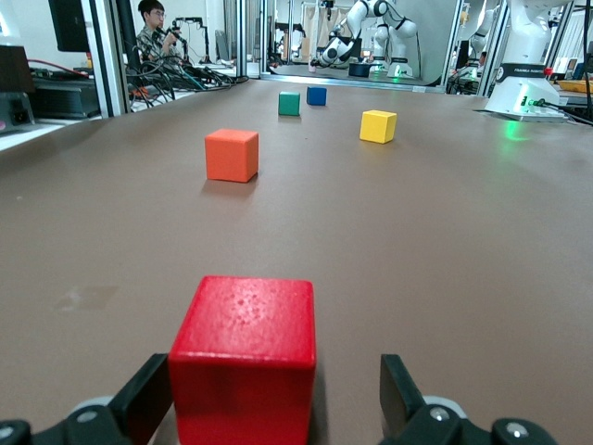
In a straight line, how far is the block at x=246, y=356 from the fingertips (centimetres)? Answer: 4.7 cm
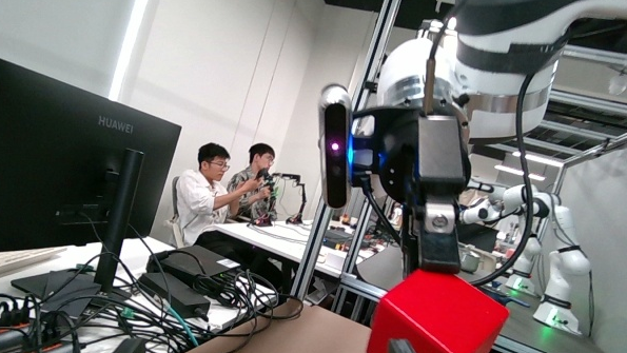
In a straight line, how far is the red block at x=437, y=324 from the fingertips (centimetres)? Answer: 12.9 cm
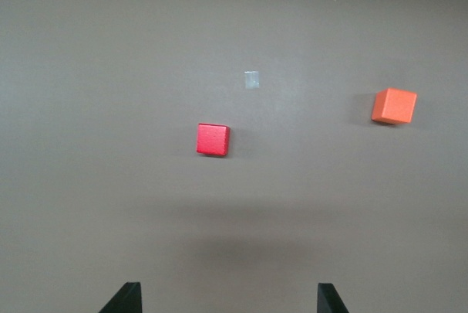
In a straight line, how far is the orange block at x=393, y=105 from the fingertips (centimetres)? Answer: 44.2 cm
